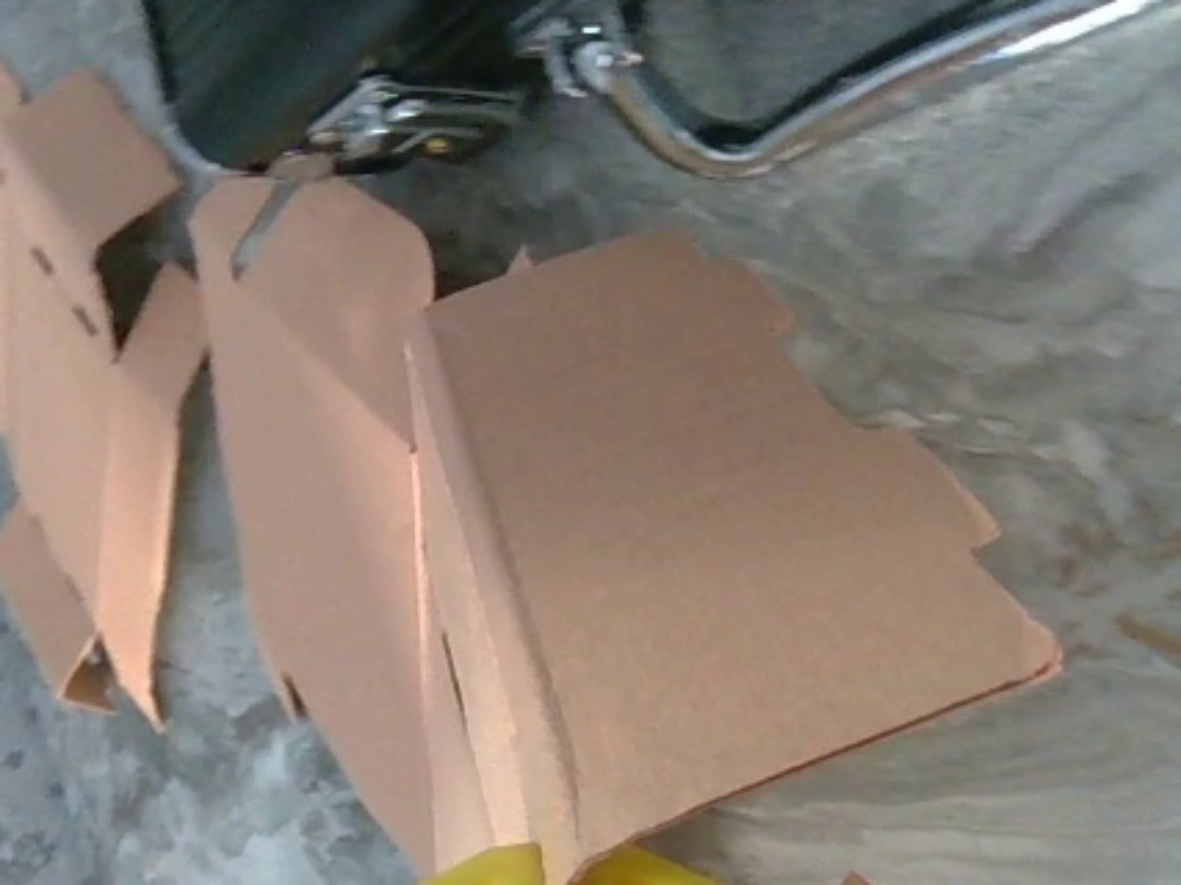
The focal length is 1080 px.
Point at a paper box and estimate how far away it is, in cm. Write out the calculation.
Position in the image: (73, 333)
Edge pixels: (34, 99), (134, 700)
Apparent size = √((134 − 34)² + (700 − 99)²) = 609 px
True size ≈ 26.1 cm
Depth = focal length × true size ÷ apparent size = 1080 × 26.1 ÷ 609 = 46.3 cm
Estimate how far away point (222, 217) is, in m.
0.300
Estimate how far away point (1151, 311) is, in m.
0.156
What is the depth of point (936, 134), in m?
0.175
